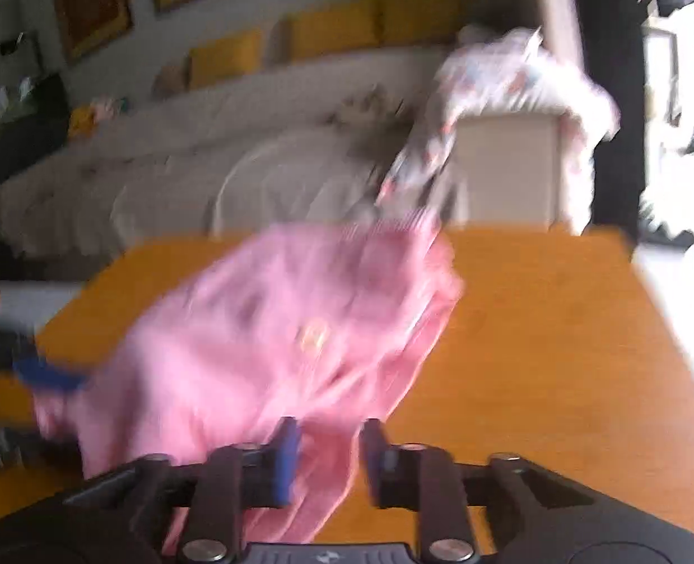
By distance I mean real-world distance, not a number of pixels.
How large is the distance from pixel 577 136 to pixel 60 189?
2318 millimetres

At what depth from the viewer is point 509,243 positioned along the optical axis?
378mm

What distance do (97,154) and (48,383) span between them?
2.332 m

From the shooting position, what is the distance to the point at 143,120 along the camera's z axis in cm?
183.8

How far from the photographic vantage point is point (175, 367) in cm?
15.7

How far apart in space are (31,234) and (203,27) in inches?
51.50

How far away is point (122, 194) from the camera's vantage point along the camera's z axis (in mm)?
1349

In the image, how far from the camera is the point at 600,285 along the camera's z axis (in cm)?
29.7

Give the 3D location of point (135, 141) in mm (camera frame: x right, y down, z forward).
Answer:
(-1074, -754, 1885)

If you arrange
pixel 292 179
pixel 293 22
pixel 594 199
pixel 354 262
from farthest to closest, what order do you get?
pixel 293 22 > pixel 594 199 > pixel 292 179 > pixel 354 262

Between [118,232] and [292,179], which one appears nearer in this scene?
[292,179]

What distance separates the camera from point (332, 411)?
182 millimetres

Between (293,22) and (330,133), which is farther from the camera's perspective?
(293,22)

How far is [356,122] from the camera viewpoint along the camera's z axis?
51.83 inches

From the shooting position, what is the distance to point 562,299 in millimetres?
290

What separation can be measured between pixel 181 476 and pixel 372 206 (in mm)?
900

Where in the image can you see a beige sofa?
(212, 162)

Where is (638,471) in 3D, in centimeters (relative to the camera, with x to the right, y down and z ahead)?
(14.9, 8.9, 15.6)
